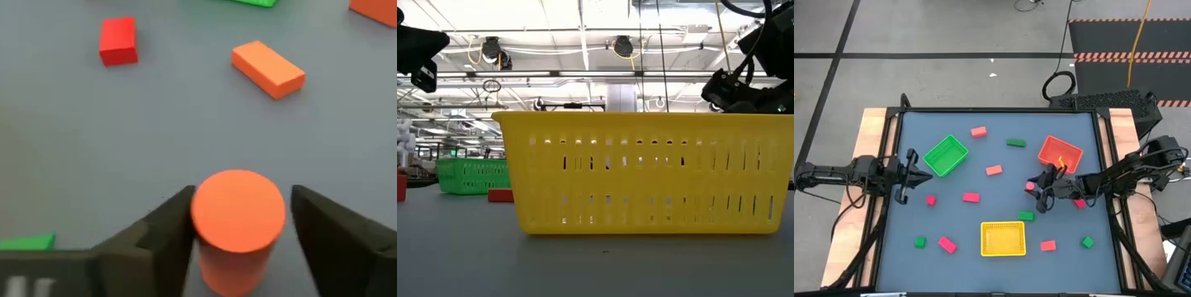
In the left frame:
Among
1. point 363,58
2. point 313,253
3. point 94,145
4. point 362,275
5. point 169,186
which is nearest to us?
point 362,275

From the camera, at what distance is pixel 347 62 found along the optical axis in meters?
0.233

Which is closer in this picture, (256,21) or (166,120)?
(166,120)

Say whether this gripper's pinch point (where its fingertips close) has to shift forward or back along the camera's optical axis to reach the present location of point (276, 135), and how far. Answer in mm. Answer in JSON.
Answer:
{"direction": "forward", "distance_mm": 72}

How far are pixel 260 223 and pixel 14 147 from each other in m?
0.180

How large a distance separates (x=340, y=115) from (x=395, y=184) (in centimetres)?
6.2

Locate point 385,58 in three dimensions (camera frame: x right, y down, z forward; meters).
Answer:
(0.175, -0.085, 0.235)

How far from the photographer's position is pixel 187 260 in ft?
0.291

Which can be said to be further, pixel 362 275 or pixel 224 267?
pixel 224 267

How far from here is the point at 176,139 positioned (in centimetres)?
18.3

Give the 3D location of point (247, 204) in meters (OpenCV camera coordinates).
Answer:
(0.015, 0.017, 0.081)

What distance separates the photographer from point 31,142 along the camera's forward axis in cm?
18.8

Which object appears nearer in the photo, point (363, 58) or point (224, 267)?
point (224, 267)

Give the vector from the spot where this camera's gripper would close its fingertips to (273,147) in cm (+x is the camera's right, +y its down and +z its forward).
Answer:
(3.1, -2.0, 6.5)

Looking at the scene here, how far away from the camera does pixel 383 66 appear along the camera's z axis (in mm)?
225

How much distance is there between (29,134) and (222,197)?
0.553 ft

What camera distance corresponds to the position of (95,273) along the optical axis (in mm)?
37

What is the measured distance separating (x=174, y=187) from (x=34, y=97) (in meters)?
0.146

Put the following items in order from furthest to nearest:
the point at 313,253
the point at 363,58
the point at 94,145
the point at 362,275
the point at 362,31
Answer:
the point at 362,31
the point at 363,58
the point at 94,145
the point at 313,253
the point at 362,275

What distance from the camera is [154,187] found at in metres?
0.159

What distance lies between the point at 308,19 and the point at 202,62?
0.481ft

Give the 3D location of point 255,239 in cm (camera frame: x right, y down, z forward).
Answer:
(1.6, 2.6, 7.4)

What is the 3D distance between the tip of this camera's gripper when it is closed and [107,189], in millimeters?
88

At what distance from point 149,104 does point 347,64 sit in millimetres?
179

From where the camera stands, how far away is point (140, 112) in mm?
202

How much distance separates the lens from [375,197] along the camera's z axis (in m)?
0.144

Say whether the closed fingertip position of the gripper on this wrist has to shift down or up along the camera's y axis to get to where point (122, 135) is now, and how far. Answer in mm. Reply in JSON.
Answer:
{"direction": "up", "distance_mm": 28}
